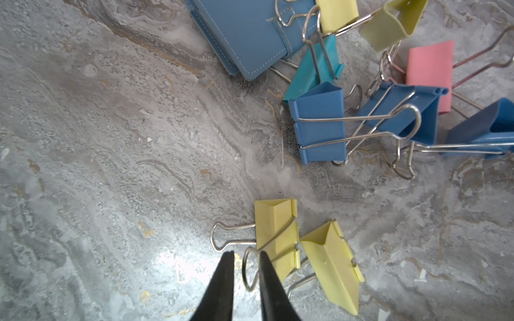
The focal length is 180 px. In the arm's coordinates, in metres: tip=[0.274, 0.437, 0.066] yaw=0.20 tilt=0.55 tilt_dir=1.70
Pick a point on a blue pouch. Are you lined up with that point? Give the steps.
Blue pouch: pixel (245, 35)
Where the gripper would land: (245, 230)
Error right in the image ≈ -0.002 m
Error up in the image ≈ 0.139 m
Image right, in the arm's axes = (cos(yaw), sin(yaw)) = (cos(0.20), sin(0.20)) = (0.980, 0.199)
Image up, in the arm's axes = (-sin(yaw), cos(yaw)) = (-0.199, 0.980)
Move = error right × image right + error up × image up = -0.002 × (0.980, 0.199) + 0.139 × (-0.199, 0.980) = (-0.030, 0.136) m
Target = tip + move = (0.274, 0.437) + (-0.030, 0.136) = (0.244, 0.573) m
Distance to move = √((-0.030)² + 0.136²) = 0.139 m
Lined up (within 0.02 m)? 0.139 ≥ 0.02, so no
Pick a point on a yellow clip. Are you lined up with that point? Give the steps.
Yellow clip: pixel (275, 230)
Where the gripper would land: (245, 230)
Error right in the image ≈ 0.021 m
Error up in the image ≈ 0.006 m
Image right, in the arm's axes = (cos(yaw), sin(yaw)) = (cos(0.20), sin(0.20)) = (0.980, 0.199)
Image up, in the arm's axes = (-sin(yaw), cos(yaw)) = (-0.199, 0.980)
Move = error right × image right + error up × image up = 0.021 × (0.980, 0.199) + 0.006 × (-0.199, 0.980) = (0.019, 0.010) m
Target = tip + move = (0.274, 0.437) + (0.019, 0.010) = (0.293, 0.447) m
Distance to move = √(0.019² + 0.010²) = 0.021 m
Lined up (within 0.02 m)? 0.021 ≥ 0.02, so no
